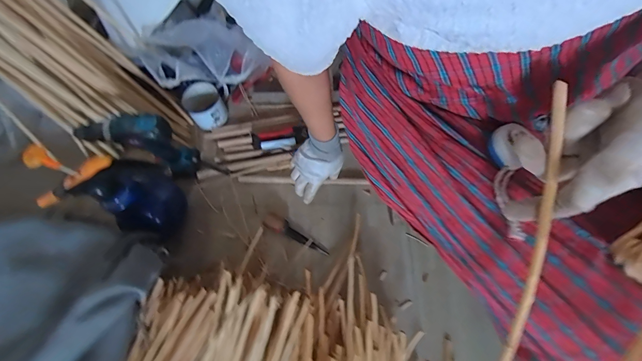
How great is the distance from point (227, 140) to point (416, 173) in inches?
22.05

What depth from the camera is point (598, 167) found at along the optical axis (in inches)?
9.81

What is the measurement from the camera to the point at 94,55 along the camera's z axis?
709 millimetres

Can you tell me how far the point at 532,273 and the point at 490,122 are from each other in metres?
0.167

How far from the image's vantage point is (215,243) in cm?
72.2

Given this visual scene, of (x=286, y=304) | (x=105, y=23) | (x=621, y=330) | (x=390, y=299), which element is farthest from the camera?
(x=105, y=23)

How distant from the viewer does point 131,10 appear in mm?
720

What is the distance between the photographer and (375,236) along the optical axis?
2.368ft

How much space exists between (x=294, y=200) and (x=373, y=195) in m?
0.200

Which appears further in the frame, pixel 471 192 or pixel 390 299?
pixel 390 299

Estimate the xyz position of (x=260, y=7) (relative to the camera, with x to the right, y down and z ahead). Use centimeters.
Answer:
(-4.0, -11.3, 20.5)

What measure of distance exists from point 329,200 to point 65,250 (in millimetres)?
535

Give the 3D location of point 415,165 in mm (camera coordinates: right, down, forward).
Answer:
(118, -18, 389)

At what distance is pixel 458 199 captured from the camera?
0.356 metres

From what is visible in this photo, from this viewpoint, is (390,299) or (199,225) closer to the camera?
(390,299)

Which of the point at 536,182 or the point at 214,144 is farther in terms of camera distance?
the point at 214,144

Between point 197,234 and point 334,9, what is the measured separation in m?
0.663

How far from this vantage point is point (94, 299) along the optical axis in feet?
1.598

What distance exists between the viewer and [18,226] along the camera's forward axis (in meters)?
0.638

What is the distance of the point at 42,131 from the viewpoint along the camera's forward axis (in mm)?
805

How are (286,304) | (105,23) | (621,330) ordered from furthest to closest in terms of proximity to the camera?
(105,23), (286,304), (621,330)

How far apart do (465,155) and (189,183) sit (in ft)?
2.121

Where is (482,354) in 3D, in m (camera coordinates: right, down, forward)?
(0.312, 0.336, 0.604)
